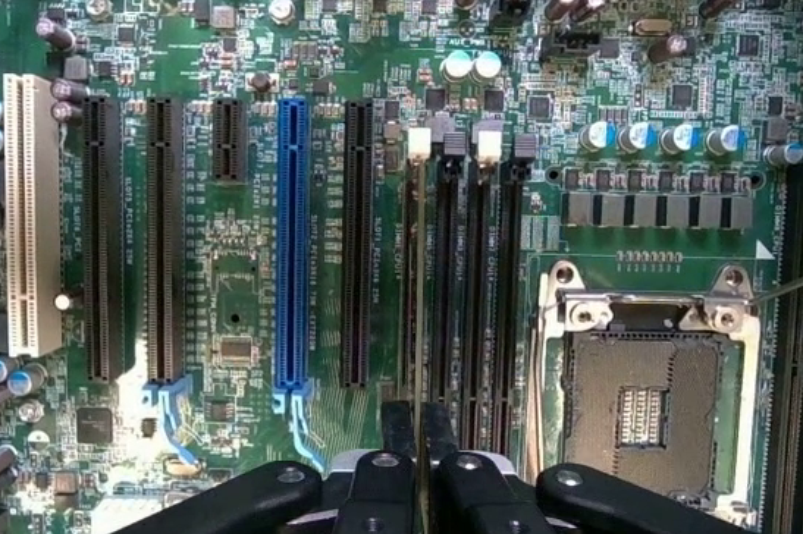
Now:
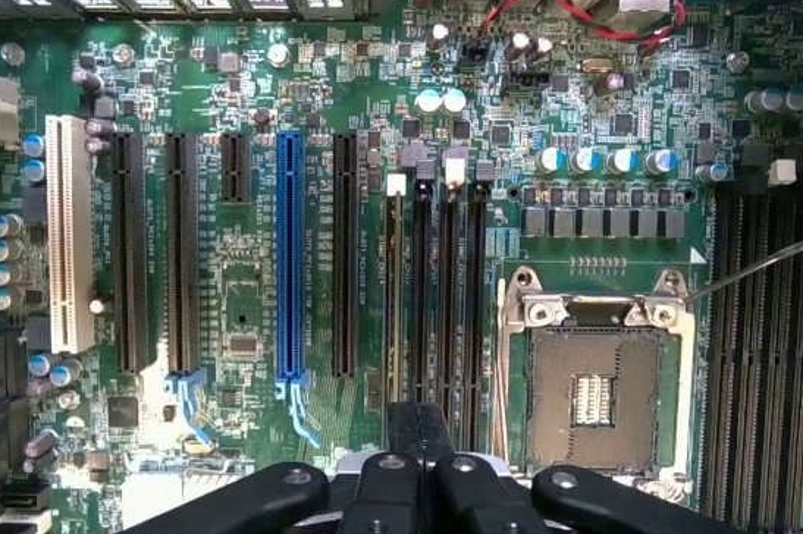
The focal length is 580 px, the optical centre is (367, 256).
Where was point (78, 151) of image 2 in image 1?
[43, 118]
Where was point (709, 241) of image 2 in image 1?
[778, 233]
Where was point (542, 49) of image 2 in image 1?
[592, 4]
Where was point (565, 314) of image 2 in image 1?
[611, 317]
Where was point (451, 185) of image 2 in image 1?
[483, 163]
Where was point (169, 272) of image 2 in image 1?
[150, 262]
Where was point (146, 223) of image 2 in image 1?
[123, 205]
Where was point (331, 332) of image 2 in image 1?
[338, 334]
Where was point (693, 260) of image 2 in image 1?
[759, 255]
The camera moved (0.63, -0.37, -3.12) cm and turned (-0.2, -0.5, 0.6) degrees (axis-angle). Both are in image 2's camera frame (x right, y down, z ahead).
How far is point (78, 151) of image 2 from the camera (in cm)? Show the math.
In image 1: (43, 118)
Lens distortion: small
Corrected for the turn = (43, 118) rotated by (0.2, 0.5, -0.6) degrees = (48, 120)
Disparity in y = 120 - 151 = -31 px
Pixels from centre = 120 - 256 = -136 px
Depth = (focal length * move down - pixels from centre * move ahead) / disparity = (580 * (-0.37) - (-136) * (-3.12)) / (-31) = (-214.6 - 424.32) / (-31) = -638.92 / (-31) = 20.6 cm
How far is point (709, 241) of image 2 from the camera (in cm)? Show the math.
In image 1: (778, 233)
Lens distortion: small
Corrected for the turn = (778, 233) rotated by (0.2, 0.5, -0.6) degrees = (785, 226)
Disparity in x = 785 - 709 = 76 px
Pixels from centre = 785 - 367 = 418 px
Depth = (focal length * move right - pixels from centre * move ahead) / disparity = (580 * 0.63 - 418 * (-3.12)) / 76 = (365.4 - (-1304.16)) / 76 = 1669.56 / 76 = 22.0 cm
